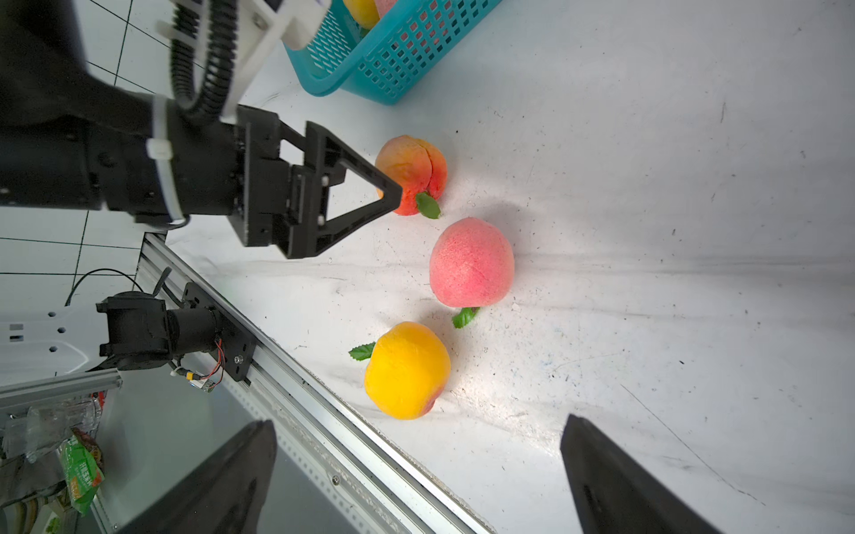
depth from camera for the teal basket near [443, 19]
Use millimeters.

268 mm.

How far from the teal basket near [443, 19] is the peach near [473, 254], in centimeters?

20.4 cm.

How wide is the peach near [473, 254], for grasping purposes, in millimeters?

67 mm.

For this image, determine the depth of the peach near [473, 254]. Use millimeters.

228 mm.

